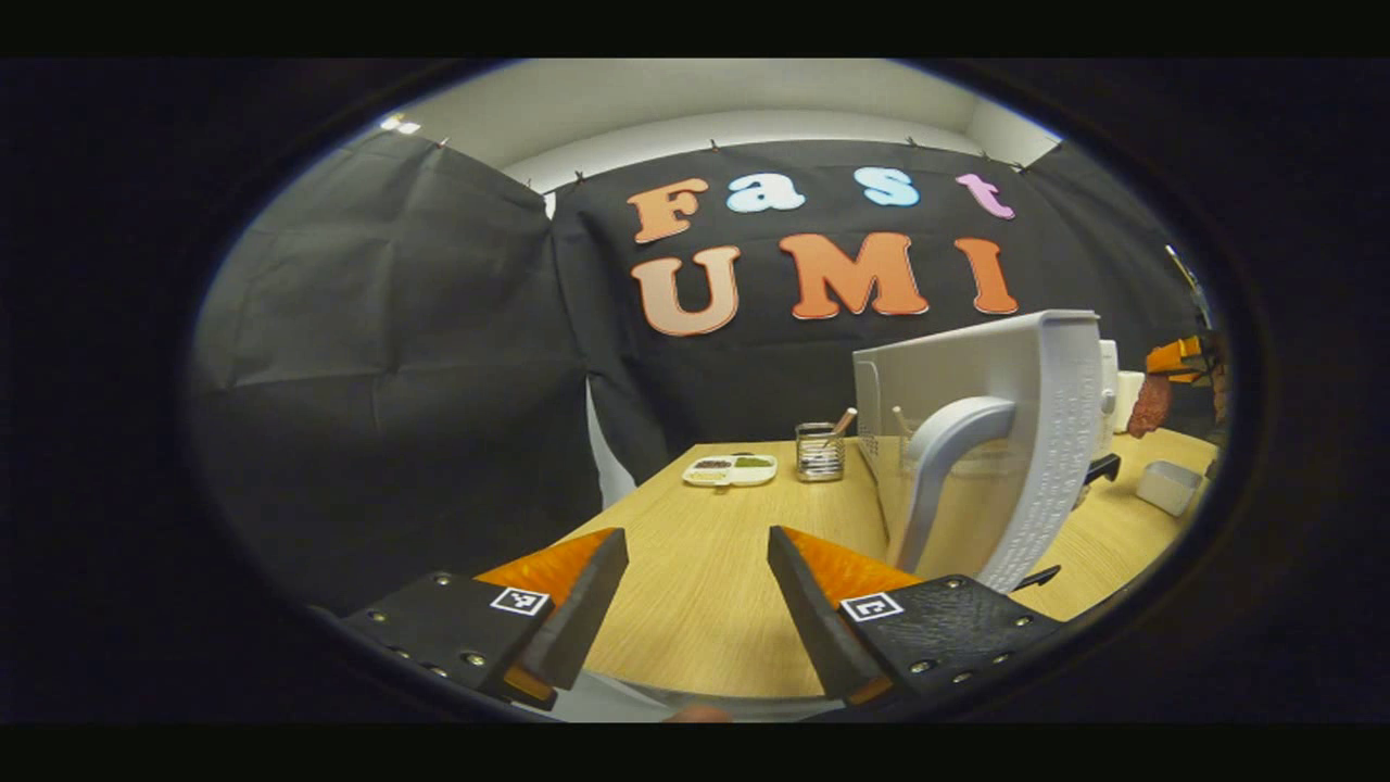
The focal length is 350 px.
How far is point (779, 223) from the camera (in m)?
0.902
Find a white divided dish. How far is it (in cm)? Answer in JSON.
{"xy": [702, 476], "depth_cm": 62.7}
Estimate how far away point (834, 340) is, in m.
0.926
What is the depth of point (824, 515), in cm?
42.5
